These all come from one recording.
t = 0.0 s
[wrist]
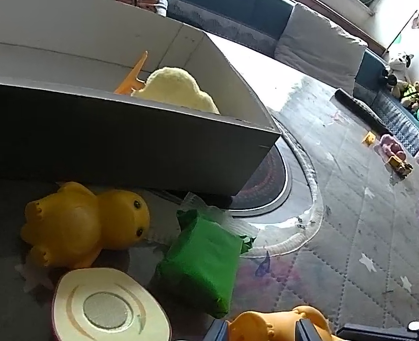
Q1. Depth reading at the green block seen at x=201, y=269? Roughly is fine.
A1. 189mm.

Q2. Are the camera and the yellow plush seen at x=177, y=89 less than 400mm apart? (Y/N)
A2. Y.

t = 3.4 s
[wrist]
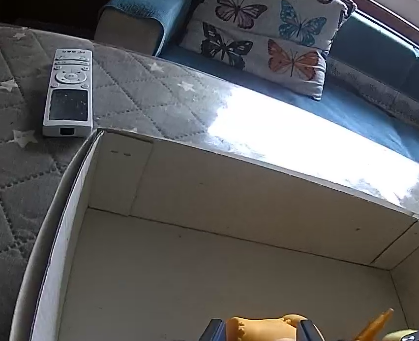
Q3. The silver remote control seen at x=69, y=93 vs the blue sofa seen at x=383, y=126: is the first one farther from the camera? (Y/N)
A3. N.

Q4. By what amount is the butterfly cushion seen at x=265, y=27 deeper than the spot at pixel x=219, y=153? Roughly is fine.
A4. 1185mm.

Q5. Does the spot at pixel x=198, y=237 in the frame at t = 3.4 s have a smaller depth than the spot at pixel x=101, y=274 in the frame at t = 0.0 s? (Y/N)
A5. N.

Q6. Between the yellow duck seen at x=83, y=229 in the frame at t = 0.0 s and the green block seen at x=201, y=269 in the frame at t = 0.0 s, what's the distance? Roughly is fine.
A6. 65mm.

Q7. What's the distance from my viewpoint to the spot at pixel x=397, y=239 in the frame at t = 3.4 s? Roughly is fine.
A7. 272mm.

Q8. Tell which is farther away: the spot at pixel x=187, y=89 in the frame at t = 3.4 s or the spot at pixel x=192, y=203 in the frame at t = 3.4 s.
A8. The spot at pixel x=187, y=89 in the frame at t = 3.4 s.

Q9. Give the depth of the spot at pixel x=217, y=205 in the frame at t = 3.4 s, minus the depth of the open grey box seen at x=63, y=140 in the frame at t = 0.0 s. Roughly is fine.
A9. 44mm.

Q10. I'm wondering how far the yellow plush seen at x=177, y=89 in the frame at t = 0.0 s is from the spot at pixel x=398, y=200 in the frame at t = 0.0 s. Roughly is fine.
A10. 389mm.

